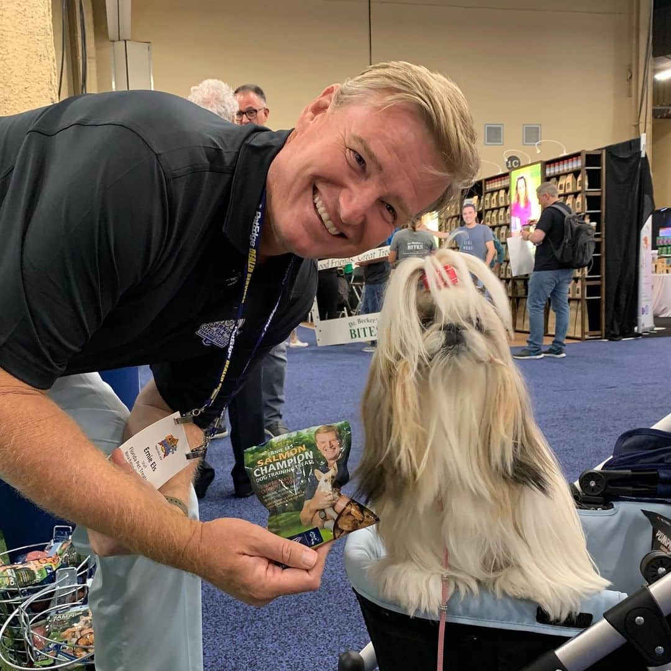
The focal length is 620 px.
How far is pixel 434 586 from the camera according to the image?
1.08 meters

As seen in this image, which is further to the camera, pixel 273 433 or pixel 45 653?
pixel 273 433

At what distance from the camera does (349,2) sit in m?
10.3

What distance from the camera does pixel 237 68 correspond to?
9883 millimetres

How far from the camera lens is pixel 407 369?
1.10m

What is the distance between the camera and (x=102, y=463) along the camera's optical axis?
0.86 metres

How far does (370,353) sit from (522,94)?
700cm

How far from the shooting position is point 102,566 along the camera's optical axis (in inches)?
50.1

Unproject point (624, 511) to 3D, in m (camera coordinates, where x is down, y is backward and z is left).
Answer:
(0.40, -1.42, -0.66)

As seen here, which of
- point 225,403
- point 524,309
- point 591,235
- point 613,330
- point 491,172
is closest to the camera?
point 225,403

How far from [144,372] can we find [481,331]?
16.9 ft

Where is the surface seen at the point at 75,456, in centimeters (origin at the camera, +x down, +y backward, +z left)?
(16, -83, 35)

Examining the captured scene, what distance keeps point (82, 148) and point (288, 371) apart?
4948 mm

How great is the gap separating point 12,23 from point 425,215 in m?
1.56

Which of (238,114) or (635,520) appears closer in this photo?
(635,520)

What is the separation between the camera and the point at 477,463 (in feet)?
3.65

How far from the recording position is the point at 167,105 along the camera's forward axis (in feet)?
3.15

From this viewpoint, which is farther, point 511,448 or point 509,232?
point 509,232

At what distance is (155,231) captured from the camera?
897 millimetres

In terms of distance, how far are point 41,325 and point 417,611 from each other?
29.3 inches

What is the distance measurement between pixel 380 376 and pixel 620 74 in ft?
40.7

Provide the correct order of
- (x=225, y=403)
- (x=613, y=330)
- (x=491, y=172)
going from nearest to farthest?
1. (x=225, y=403)
2. (x=613, y=330)
3. (x=491, y=172)

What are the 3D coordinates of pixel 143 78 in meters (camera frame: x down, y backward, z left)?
(-3.39, -8.23, 2.54)
